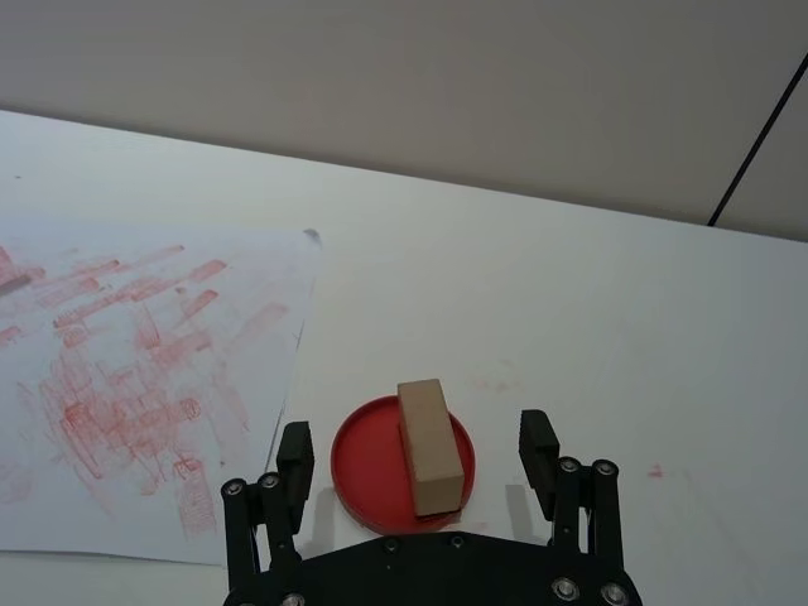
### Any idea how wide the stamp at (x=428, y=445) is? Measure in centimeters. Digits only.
2.0

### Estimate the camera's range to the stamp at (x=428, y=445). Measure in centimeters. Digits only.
19.5

